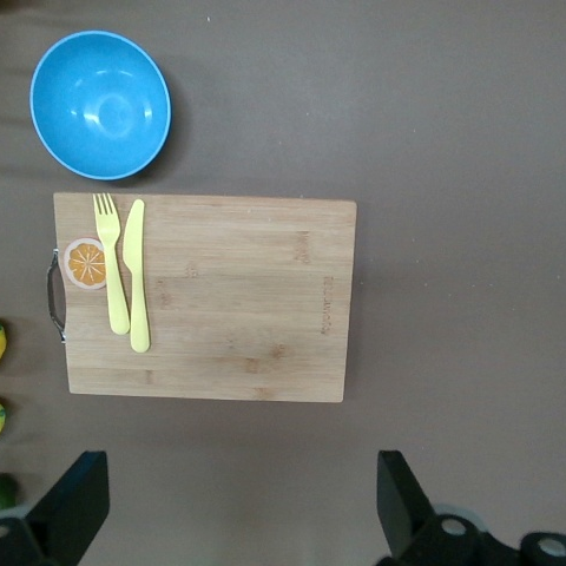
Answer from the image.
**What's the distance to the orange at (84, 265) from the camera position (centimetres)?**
Around 50.5 cm.

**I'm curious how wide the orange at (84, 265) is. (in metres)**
Around 0.046 m across.

